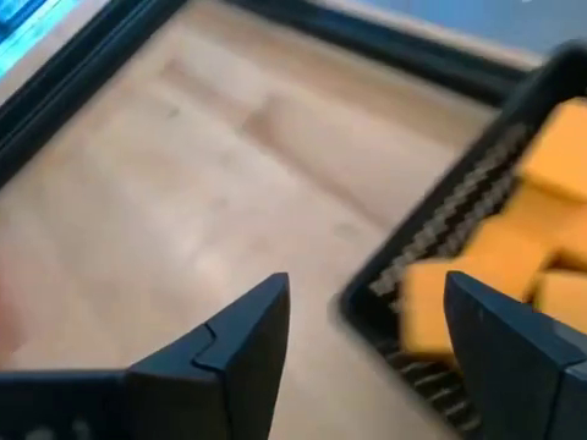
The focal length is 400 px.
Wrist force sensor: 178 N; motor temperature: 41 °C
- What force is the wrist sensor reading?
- The wrist force sensor is reading 178 N.
- depth from camera for the black bin at (x=363, y=301)
Answer in a sentence.
- It's 15.4 centimeters away.
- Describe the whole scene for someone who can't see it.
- A gripper's two dark fingers reach in from the bottom of the view, over a pale, wood-like surface. On the right is a black basket with mesh-like sides, holding several orange blocks. A dark edging runs along the top and the upper left, and the picture is rather blurry.
- Depth reading at point (x=64, y=48)? Tell me briefly.
- Somewhere near 44.0 centimeters.
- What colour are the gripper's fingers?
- The gripper's fingers are black.
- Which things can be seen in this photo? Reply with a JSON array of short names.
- ["basket", "blocks", "gripper fingers", "tabletop"]
- Estimate the distance that separates point (x=64, y=48) and point (x=283, y=22). Answer in a sentence.
- I get 25.5 centimeters.
- What's the range from the camera to point (x=283, y=22)? Tell me briefly.
- 33.1 centimeters, roughly.
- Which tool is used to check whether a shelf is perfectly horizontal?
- A spirit level
